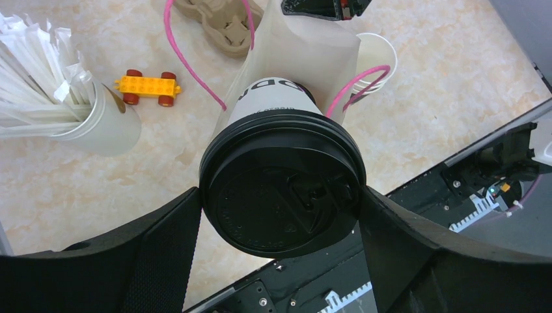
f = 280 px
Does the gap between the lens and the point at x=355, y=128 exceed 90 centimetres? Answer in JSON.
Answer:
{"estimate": false}
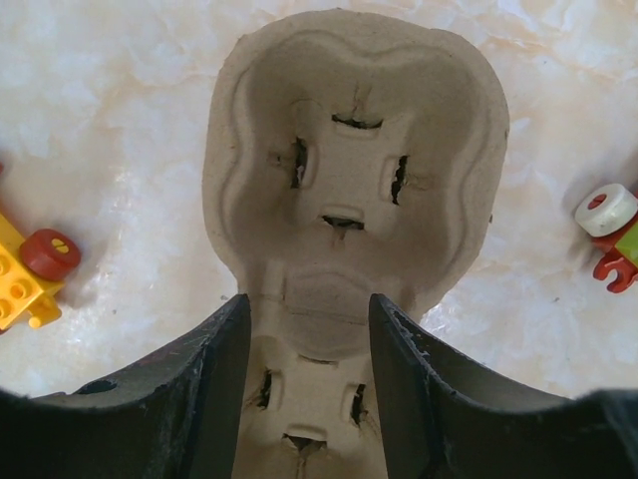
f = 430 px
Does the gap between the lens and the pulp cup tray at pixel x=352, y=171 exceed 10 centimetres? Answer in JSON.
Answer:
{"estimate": true}
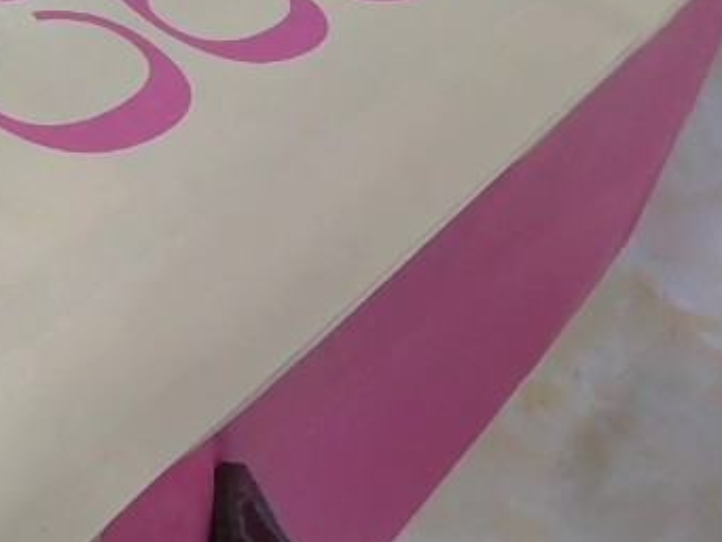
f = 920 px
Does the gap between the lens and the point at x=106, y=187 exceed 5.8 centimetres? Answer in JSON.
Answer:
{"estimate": true}
